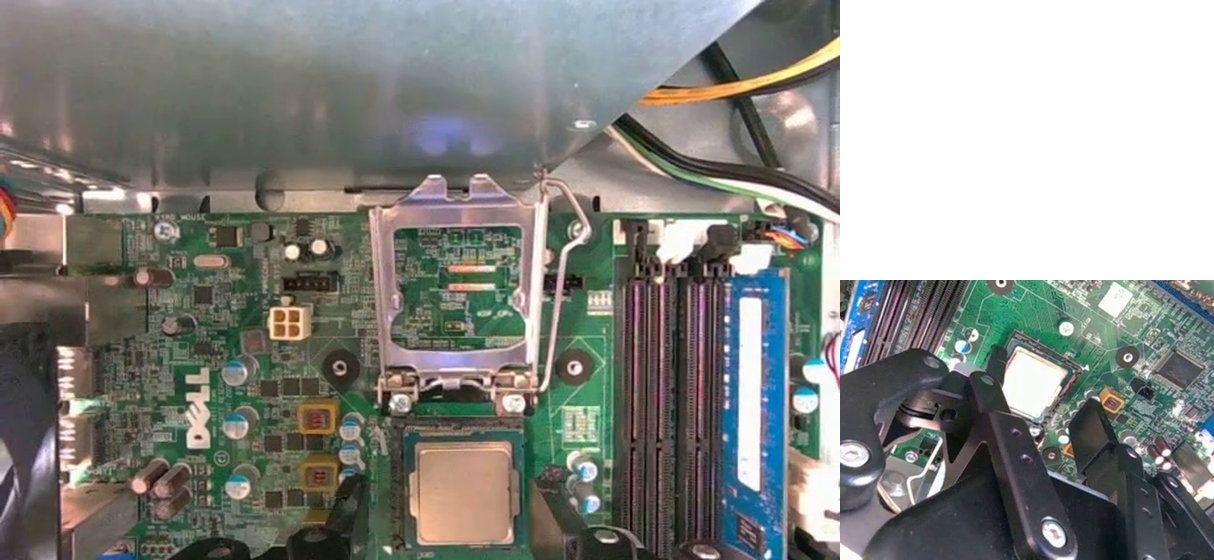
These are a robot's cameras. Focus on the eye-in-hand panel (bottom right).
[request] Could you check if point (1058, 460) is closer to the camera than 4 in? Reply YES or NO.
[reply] NO
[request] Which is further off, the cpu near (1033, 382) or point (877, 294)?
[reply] cpu near (1033, 382)
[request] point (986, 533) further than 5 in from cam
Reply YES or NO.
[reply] NO
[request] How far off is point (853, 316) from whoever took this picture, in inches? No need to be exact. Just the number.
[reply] 4
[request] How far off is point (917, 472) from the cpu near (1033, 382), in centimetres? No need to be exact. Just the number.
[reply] 11
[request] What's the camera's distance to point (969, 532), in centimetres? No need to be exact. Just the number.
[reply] 6
